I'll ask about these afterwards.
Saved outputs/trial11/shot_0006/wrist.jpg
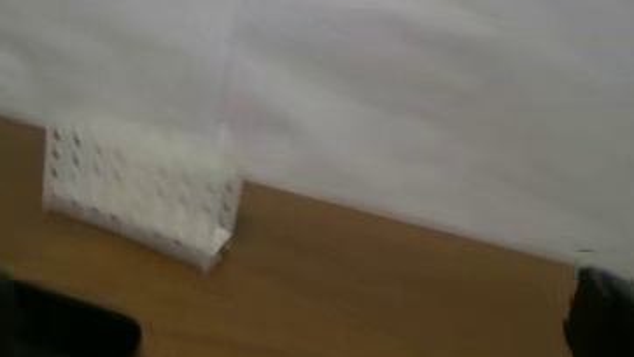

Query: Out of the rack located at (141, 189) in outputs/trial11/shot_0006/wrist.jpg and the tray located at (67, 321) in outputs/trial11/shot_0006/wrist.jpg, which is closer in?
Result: The tray is closer to the camera.
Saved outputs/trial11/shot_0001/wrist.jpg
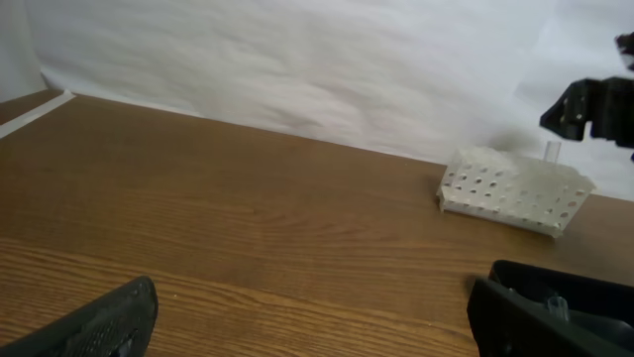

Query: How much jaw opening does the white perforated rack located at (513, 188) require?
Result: About 100 mm, judging by the image.
